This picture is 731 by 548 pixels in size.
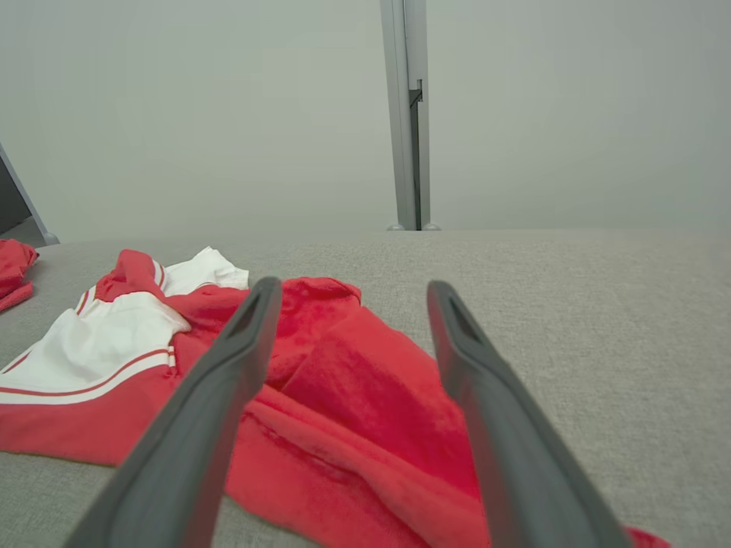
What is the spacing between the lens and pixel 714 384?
0.203 metres

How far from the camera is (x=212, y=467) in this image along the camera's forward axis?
62 mm

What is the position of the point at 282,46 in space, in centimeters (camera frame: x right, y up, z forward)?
(-13.9, 37.9, 60.2)

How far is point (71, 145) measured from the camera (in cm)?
79.5

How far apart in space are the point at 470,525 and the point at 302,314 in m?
0.159

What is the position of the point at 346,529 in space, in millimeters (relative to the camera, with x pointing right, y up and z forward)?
(-8, -109, 157)

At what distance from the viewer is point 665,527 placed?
149mm

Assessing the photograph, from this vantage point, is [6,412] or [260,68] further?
[260,68]

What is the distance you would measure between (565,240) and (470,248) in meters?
0.094

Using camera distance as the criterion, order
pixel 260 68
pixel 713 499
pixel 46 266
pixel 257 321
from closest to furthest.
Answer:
1. pixel 257 321
2. pixel 713 499
3. pixel 46 266
4. pixel 260 68

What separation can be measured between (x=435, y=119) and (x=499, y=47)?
135 mm

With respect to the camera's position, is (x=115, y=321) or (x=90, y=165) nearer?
(x=115, y=321)

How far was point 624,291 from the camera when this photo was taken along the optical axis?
11.07 inches

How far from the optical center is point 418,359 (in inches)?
7.64

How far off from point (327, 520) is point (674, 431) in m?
0.176

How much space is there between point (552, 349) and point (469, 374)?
0.189 metres

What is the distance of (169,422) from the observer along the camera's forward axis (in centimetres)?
6.3

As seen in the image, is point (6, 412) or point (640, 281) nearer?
point (6, 412)

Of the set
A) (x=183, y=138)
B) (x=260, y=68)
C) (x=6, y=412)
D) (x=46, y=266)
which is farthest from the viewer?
(x=183, y=138)

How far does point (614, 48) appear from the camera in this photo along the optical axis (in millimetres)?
508

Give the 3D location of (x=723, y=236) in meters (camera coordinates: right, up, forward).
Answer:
(0.342, 0.036, 0.345)

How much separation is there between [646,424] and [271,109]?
0.681 metres

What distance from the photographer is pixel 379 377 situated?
0.186m
